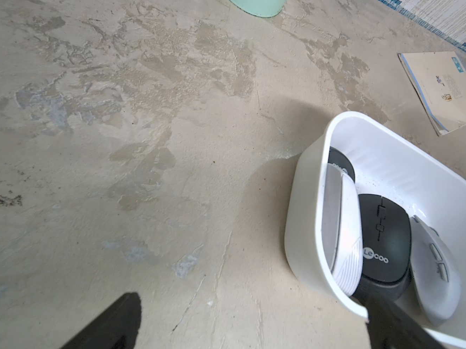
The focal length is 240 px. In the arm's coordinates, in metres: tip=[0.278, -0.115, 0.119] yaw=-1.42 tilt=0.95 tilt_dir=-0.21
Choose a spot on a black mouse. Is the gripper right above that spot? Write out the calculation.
Black mouse: at (385, 223)
Where the gripper would land: (198, 292)
Error right in the picture ≈ 0.156 m
Error up in the picture ≈ 0.051 m
Picture right, in the arm's axes = (cos(yaw), sin(yaw)) = (cos(-1.42), sin(-1.42)) = (0.150, -0.989)
Picture up, in the arm's axes = (-sin(yaw), cos(yaw)) = (0.989, 0.150)
Move = error right · picture right + error up · picture up = 0.156 · (0.150, -0.989) + 0.051 · (0.989, 0.150) = (0.074, -0.147) m
New position = tip + move = (0.278, -0.115) + (0.074, -0.147) = (0.352, -0.262) m
Distance to move = √(0.074² + (-0.147)²) = 0.165 m
Lined up (within 0.02 m)? 0.165 ≥ 0.02, so no
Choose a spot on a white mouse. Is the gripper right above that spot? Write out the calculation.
White mouse: at (433, 261)
Where the gripper would land: (198, 292)
Error right in the picture ≈ 0.231 m
Error up in the picture ≈ 0.022 m
Picture right, in the arm's axes = (cos(yaw), sin(yaw)) = (cos(-1.42), sin(-1.42)) = (0.150, -0.989)
Picture up, in the arm's axes = (-sin(yaw), cos(yaw)) = (0.989, 0.150)
Move = error right · picture right + error up · picture up = 0.231 · (0.150, -0.989) + 0.022 · (0.989, 0.150) = (0.056, -0.225) m
New position = tip + move = (0.278, -0.115) + (0.056, -0.225) = (0.334, -0.340) m
Distance to move = √(0.056² + (-0.225)²) = 0.232 m
Lined up (within 0.02 m)? 0.232 ≥ 0.02, so no
